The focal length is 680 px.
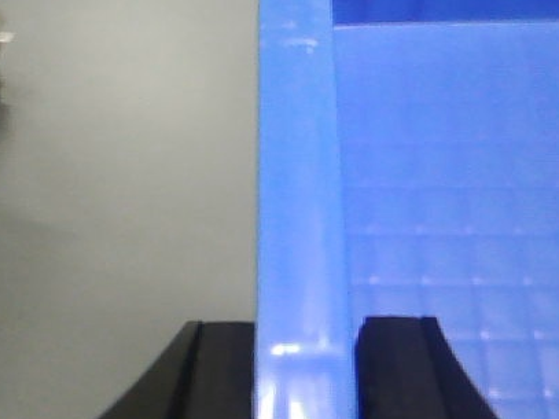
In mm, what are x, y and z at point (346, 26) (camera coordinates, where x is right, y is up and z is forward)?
(36, 99, 362)

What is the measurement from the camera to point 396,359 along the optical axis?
9.9 cm

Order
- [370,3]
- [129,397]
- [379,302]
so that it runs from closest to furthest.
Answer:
[129,397] < [379,302] < [370,3]

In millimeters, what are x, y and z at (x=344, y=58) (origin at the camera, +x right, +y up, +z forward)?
(34, 80, 354)

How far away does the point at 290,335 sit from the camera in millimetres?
101

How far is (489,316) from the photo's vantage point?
0.883ft

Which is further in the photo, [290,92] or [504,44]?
[504,44]

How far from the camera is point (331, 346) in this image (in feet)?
0.330

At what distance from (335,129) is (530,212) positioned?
197 millimetres

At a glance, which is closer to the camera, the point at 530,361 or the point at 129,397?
the point at 129,397

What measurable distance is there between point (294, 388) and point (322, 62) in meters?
0.048

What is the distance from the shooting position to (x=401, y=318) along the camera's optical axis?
0.108 metres

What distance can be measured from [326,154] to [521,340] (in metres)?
0.201

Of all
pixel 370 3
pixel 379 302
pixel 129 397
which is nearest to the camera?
pixel 129 397

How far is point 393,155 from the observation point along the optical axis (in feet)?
1.005

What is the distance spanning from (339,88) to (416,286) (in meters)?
0.124

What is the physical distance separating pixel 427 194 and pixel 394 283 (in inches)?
1.93

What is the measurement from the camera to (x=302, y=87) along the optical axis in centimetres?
10.0

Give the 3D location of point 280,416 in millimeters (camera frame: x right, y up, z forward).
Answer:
(0, -28, 94)

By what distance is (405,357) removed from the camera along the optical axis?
3.89 inches

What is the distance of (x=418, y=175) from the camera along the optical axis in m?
0.300

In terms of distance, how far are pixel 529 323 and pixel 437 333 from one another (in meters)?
0.178

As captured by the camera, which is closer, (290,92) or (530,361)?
(290,92)
